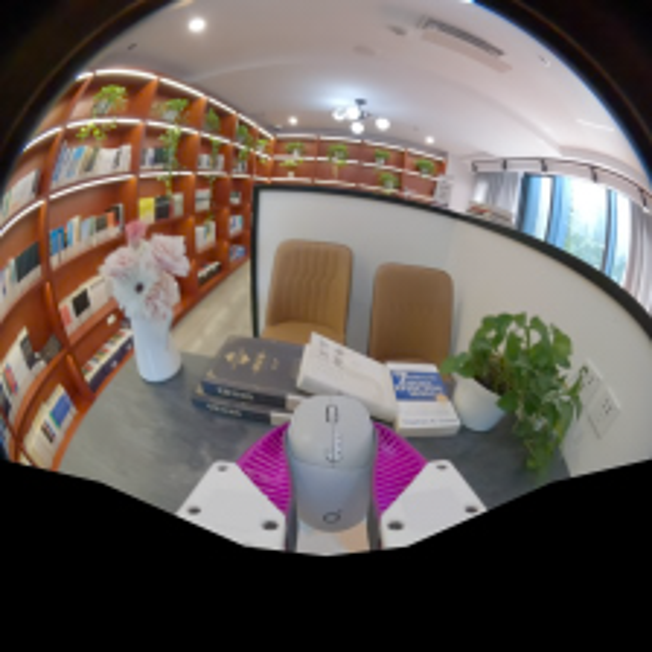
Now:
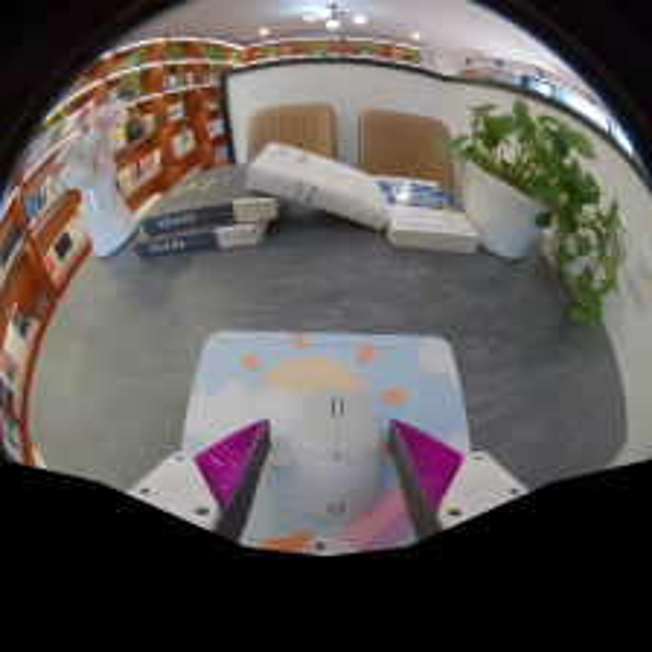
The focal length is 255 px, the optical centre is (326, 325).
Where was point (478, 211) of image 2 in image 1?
[464, 400]
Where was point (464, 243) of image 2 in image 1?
[448, 429]
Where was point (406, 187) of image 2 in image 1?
[411, 378]
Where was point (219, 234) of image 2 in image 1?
[272, 417]
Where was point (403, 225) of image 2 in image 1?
[405, 423]
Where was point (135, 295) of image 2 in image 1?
[198, 446]
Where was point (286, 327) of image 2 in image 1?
hidden
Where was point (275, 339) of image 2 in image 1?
hidden
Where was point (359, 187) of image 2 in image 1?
[378, 387]
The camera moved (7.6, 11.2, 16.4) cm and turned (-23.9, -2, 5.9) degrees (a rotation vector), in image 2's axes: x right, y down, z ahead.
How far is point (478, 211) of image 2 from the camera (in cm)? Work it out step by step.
Same point in image 1: (464, 400)
Lens distortion: too large to triangulate
Estimated depth ≈ 31.7 cm
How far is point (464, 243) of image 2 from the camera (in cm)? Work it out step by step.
Same point in image 1: (448, 429)
Lens distortion: too large to triangulate
Estimated depth ≈ 32.4 cm
